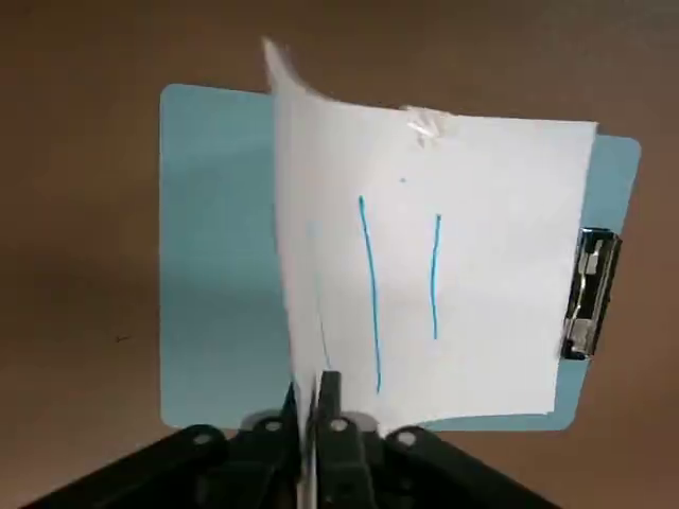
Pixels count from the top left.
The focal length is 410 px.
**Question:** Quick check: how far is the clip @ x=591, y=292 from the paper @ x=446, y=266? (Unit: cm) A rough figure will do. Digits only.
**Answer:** 11

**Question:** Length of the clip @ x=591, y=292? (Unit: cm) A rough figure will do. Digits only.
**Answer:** 10

